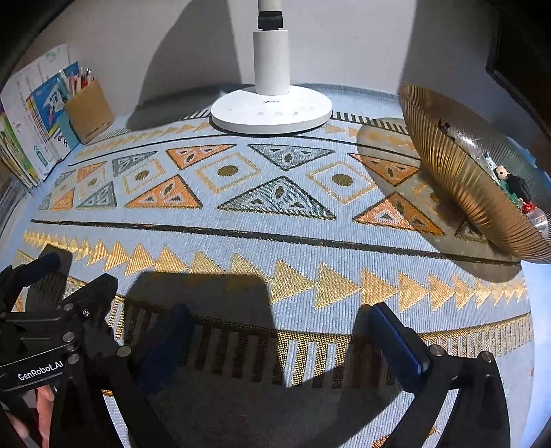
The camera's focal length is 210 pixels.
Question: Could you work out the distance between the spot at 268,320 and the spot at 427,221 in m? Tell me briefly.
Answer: Just about 0.147 metres.

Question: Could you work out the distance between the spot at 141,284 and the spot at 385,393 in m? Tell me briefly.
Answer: Just about 0.165 metres.

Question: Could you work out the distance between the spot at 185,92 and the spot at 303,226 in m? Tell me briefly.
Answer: Just about 0.370 metres.

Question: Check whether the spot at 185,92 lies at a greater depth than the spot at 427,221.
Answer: Yes

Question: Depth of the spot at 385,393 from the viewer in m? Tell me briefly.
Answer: Roughly 0.084 metres.

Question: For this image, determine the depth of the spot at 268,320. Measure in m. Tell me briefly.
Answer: The camera is 0.110 metres from the spot at 268,320.

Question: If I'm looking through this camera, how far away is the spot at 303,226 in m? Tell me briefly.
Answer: I'd estimate 0.143 metres.

